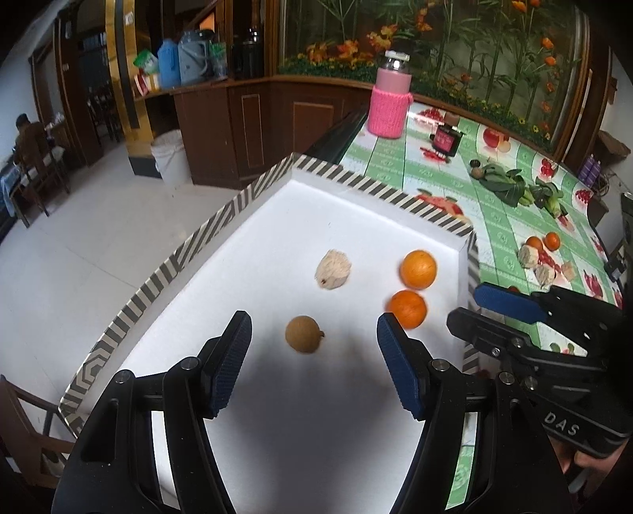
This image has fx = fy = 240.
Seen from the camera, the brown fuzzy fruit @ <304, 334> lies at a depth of 155 mm.
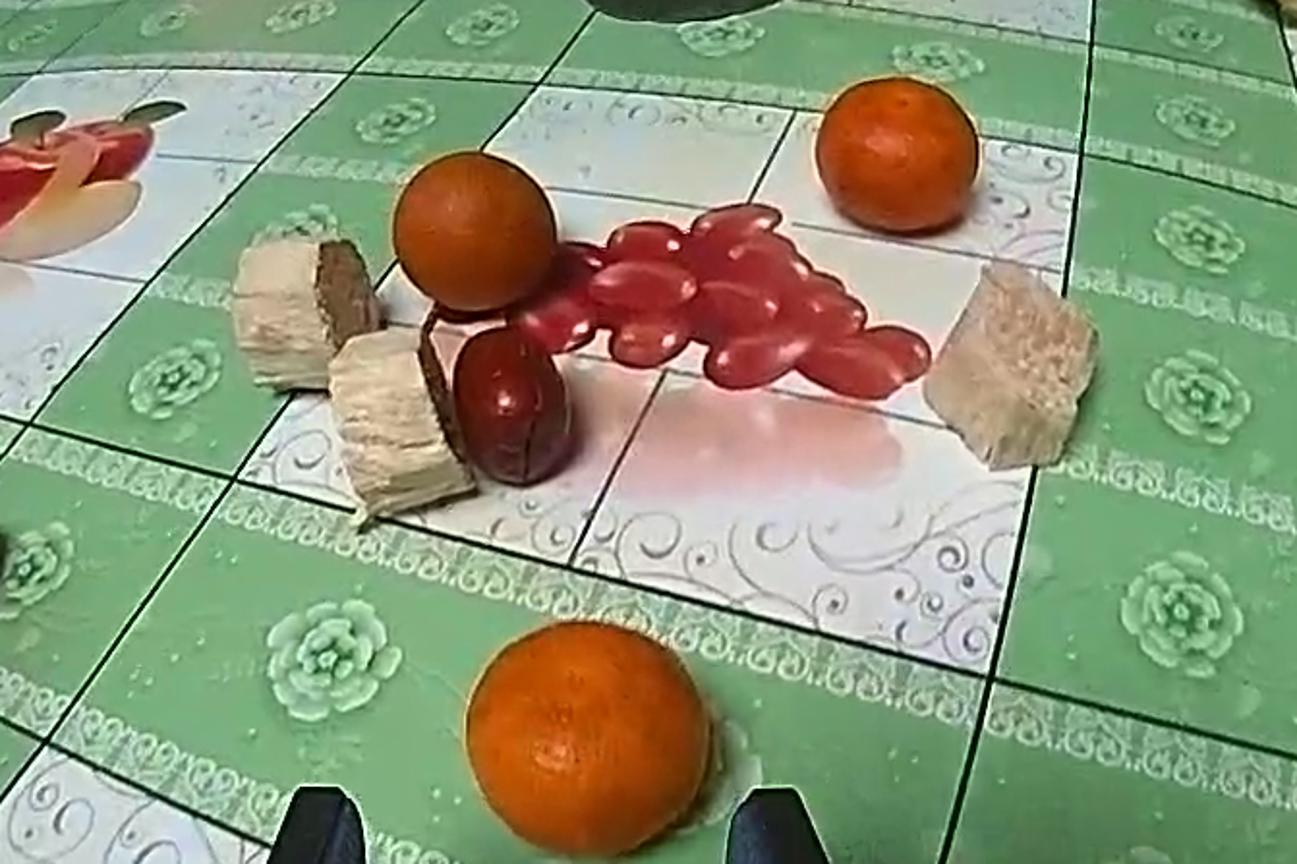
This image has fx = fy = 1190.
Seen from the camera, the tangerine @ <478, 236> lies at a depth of 216 mm.
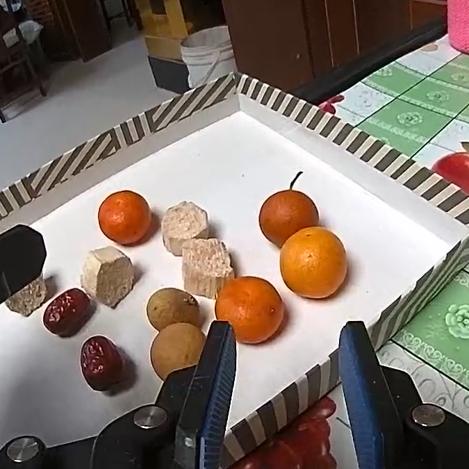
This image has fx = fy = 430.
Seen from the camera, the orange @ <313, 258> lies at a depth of 195 mm.
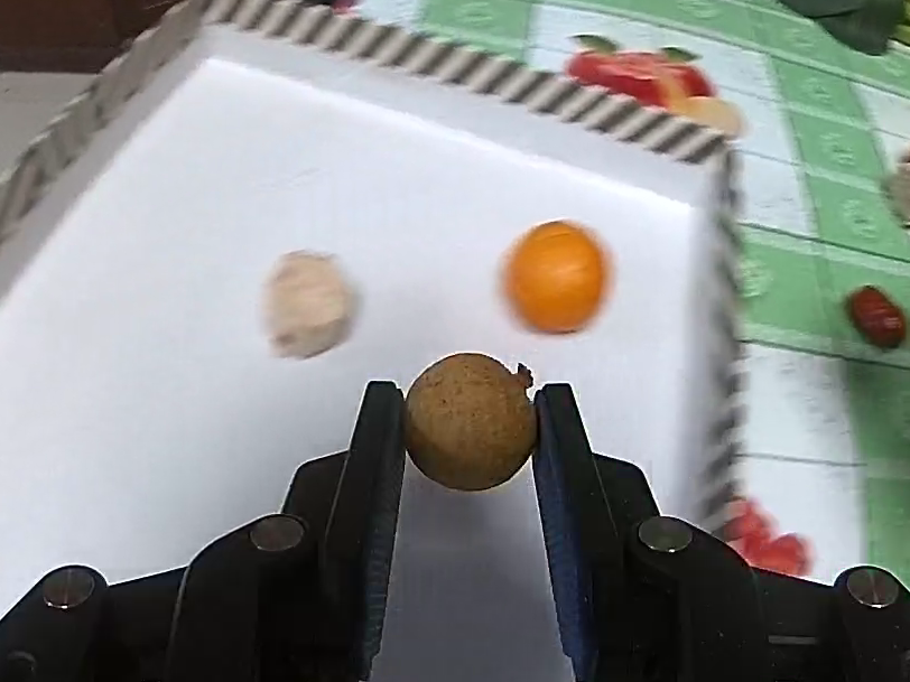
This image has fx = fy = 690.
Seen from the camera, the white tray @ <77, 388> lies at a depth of 177 mm.
